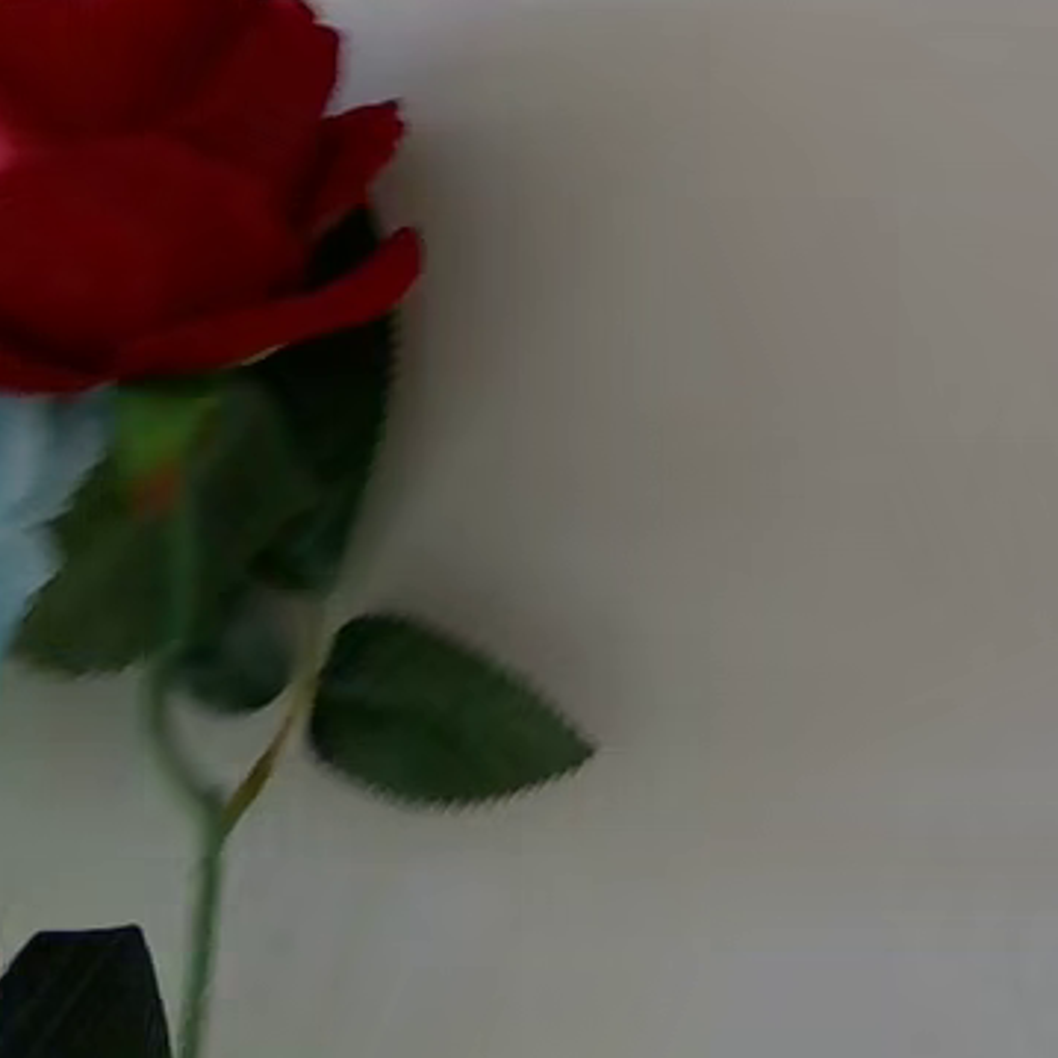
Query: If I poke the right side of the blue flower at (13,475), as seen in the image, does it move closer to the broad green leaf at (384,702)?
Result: No.
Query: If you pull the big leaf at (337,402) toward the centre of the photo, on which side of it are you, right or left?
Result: Right.
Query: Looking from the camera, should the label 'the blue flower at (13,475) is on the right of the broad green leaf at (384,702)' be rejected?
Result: Yes.
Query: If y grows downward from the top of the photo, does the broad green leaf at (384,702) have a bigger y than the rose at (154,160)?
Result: Yes.
